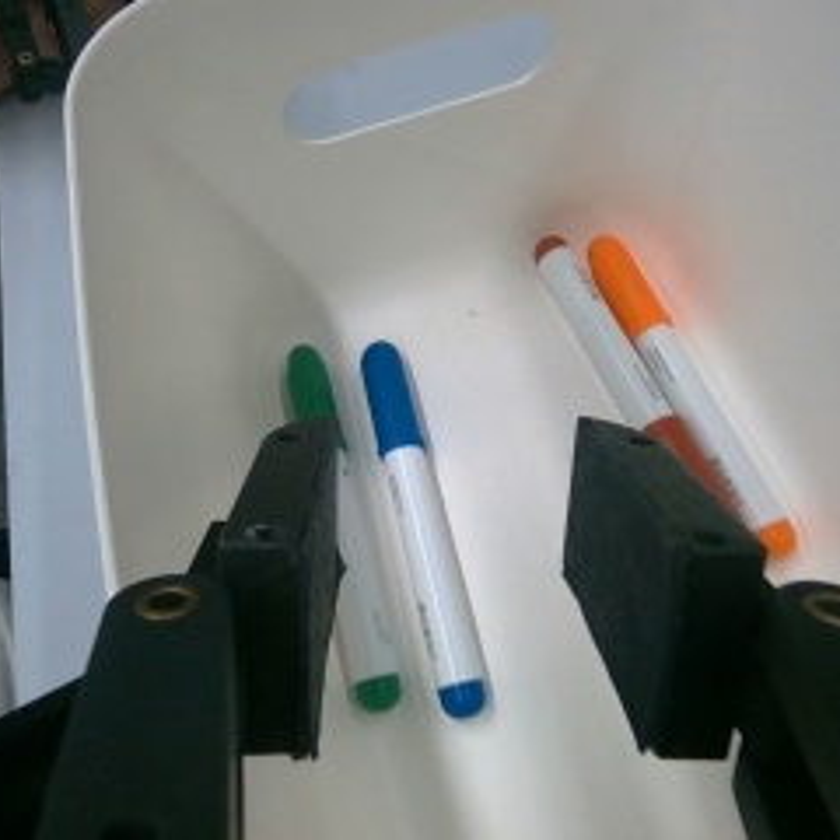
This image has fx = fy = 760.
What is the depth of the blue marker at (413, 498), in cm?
26.4
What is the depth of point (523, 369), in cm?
29.0
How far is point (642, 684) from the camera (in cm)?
7.9
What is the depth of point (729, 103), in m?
0.22
